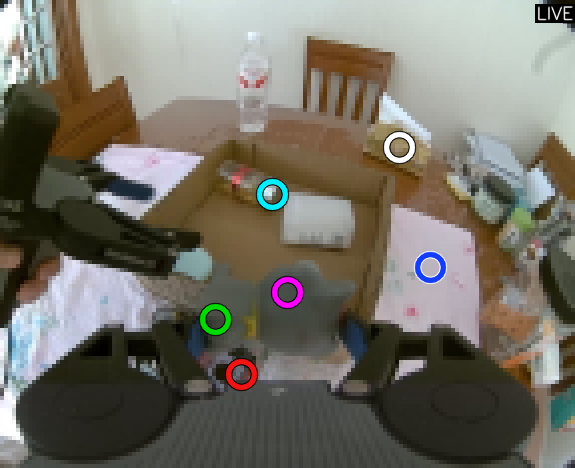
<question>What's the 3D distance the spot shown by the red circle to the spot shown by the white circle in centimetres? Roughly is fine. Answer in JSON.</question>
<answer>{"answer_cm": 46}</answer>
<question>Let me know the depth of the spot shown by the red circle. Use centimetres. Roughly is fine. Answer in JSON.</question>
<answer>{"answer_cm": 20}</answer>
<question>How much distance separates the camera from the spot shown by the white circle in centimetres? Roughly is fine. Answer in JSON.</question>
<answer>{"answer_cm": 44}</answer>
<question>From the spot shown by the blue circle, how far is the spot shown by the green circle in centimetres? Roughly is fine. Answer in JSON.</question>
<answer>{"answer_cm": 32}</answer>
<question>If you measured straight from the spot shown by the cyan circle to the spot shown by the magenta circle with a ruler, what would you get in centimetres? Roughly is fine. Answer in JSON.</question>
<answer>{"answer_cm": 23}</answer>
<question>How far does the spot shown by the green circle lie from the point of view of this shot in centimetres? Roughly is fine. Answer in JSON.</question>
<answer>{"answer_cm": 11}</answer>
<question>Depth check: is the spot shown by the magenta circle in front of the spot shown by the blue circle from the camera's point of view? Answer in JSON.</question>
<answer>{"answer": true}</answer>
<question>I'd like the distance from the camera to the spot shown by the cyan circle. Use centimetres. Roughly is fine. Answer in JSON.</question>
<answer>{"answer_cm": 33}</answer>
